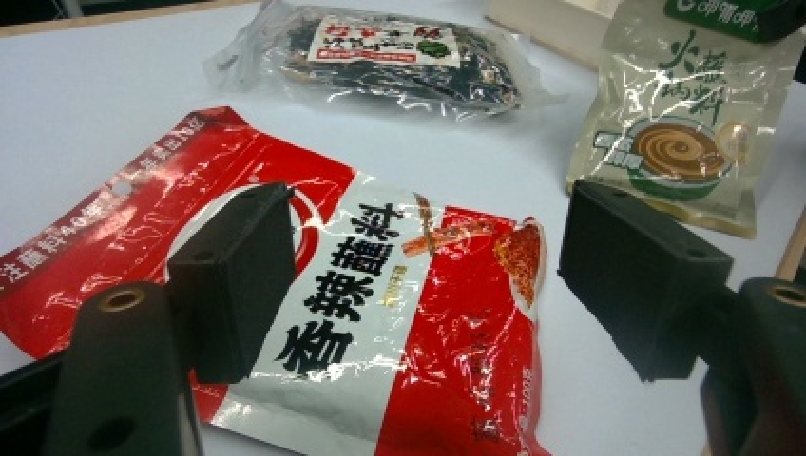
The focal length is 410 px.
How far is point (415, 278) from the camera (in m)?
0.190
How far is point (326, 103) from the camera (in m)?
0.312
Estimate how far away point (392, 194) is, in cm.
23.8
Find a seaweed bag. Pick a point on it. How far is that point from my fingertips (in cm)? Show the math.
Where the fingertips would meet: at (440, 251), depth ≈ 11.2 cm
Seaweed bag: at (675, 143), depth ≈ 27.3 cm
Forward = object depth - fingertip depth = 27.3 - 11.2 = 16.1 cm
Right of the fingertips ≈ 17.3 cm
Down from the fingertips ≈ -6.3 cm
Straight-line distance = sqrt(forward^2 + right^2 + down^2) = sqrt(16.1^2 + 17.3^2 + (-6.3)^2) = 24.5 cm
